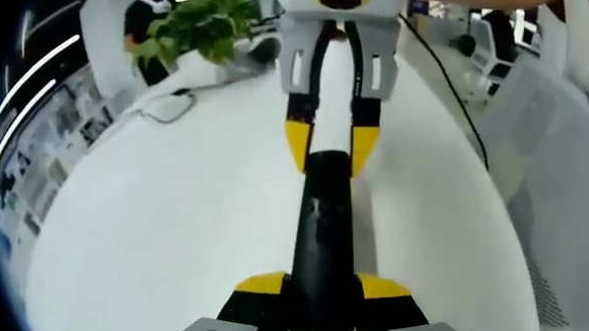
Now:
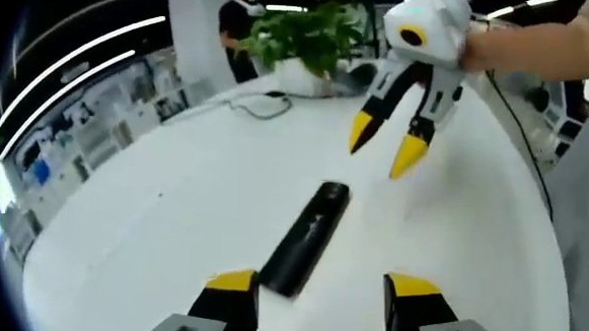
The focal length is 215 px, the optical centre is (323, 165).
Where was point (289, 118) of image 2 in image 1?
[196, 114]
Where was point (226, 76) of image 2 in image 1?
[139, 82]
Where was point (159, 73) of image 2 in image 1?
[80, 96]
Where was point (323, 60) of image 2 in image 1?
[219, 46]
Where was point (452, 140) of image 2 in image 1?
hidden
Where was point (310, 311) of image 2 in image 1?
hidden
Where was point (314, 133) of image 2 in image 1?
[216, 126]
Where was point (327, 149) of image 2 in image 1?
[228, 142]
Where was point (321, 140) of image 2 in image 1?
[222, 133]
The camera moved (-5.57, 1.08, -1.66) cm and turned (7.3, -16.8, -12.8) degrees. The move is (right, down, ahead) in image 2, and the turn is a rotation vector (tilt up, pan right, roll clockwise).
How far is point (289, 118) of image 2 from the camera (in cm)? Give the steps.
In image 1: (196, 114)
Lens distortion: too large to triangulate
Depth ≈ 52.7 cm
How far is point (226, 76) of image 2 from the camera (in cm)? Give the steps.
In image 1: (139, 82)
Lens distortion: too large to triangulate
Depth ≈ 236.7 cm
